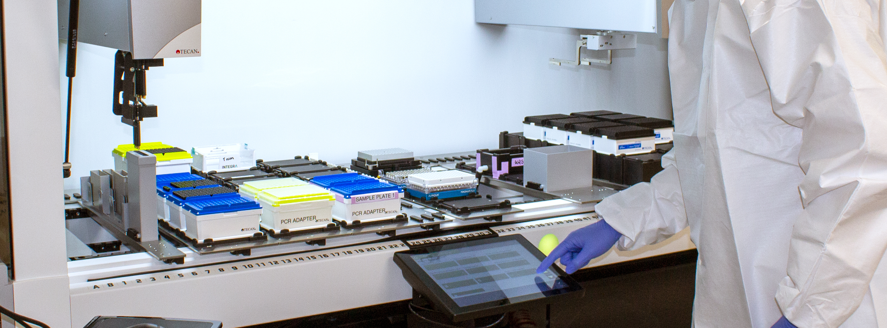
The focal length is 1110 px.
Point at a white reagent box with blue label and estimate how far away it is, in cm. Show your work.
Pixel: (624, 140)
Edges: (591, 140), (655, 140)
Size in pixels = 655 - 591 = 64 px
Physical size: about 12.4 cm
Distance = focal length * physical size / size in pixels = 1110 * 12.4 / 64 = 215.1 cm
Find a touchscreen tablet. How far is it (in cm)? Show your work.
Pixel: (483, 274)
Edges: (402, 268), (577, 284)
Size in pixels = sqrt((577 - 402)^2 + (284 - 268)^2) = 176 px
Physical size: about 27.0 cm
Distance = focal length * physical size / size in pixels = 1110 * 27.0 / 176 = 170.3 cm
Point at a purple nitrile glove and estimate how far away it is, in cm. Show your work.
Pixel: (582, 246)
Edges: (536, 271), (615, 230)
Size in pixels = sqrt((615 - 536)^2 + (271 - 230)^2) = 89 px
Physical size: about 14.4 cm
Distance = focal length * physical size / size in pixels = 1110 * 14.4 / 89 = 179.6 cm
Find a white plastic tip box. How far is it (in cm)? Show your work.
Pixel: (296, 208)
Edges: (262, 211), (333, 204)
Size in pixels = sqrt((333 - 262)^2 + (211 - 204)^2) = 71 px
Physical size: about 11.4 cm
Distance = focal length * physical size / size in pixels = 1110 * 11.4 / 71 = 178.2 cm
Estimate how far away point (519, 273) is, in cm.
171.4
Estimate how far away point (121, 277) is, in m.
1.588
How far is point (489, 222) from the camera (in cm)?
190.4
